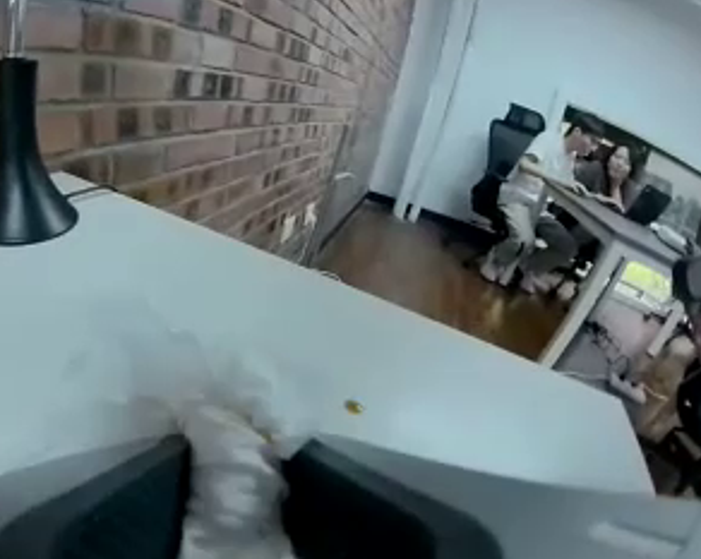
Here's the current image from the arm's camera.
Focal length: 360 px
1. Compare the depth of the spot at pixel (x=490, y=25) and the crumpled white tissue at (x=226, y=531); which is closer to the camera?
the crumpled white tissue at (x=226, y=531)
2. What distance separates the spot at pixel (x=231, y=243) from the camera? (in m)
about 0.301 metres
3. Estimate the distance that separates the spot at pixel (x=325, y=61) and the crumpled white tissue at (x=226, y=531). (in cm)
about 125.4 centimetres
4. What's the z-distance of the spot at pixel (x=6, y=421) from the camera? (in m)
about 0.100 metres
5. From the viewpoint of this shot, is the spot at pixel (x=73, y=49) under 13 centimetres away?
nope
